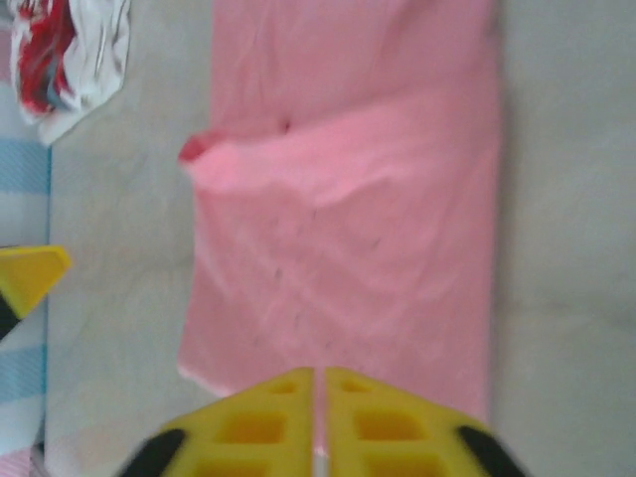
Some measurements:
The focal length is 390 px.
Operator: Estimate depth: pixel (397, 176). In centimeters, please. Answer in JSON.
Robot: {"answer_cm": 20.8}
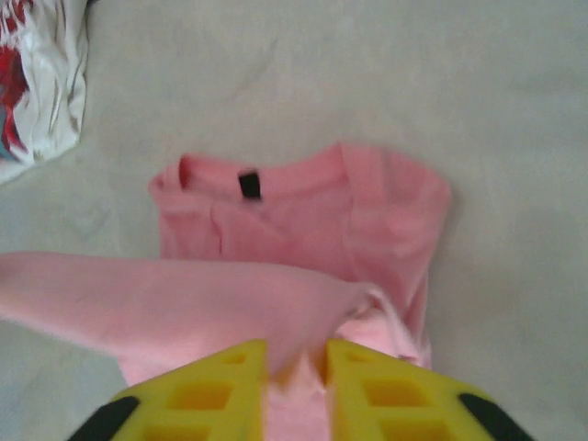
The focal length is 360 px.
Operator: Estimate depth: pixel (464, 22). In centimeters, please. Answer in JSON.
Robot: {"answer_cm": 18.8}
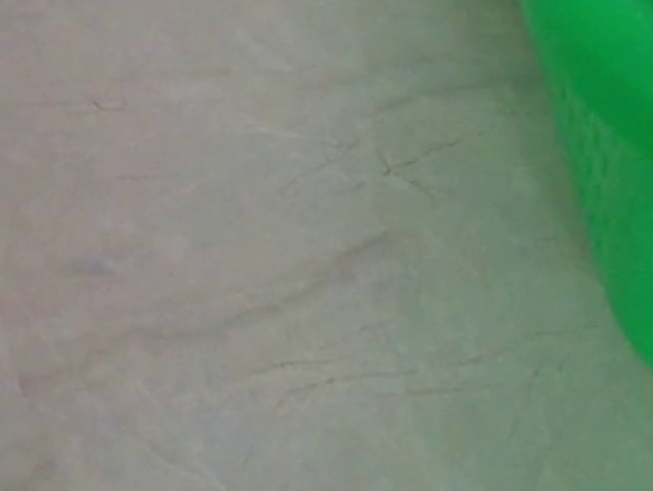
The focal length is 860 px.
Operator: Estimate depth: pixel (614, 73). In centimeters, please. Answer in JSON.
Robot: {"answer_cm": 11.5}
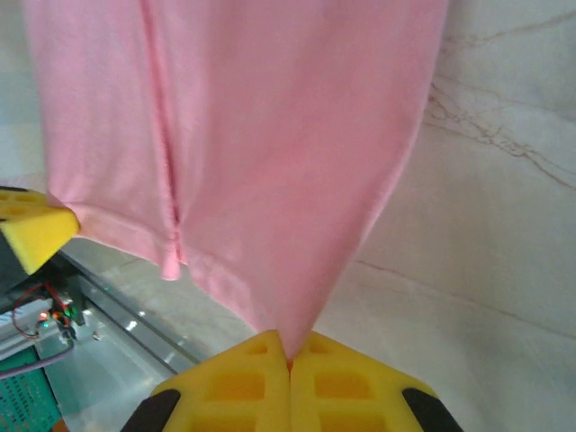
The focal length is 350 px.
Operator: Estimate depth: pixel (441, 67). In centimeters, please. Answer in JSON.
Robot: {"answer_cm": 7.7}
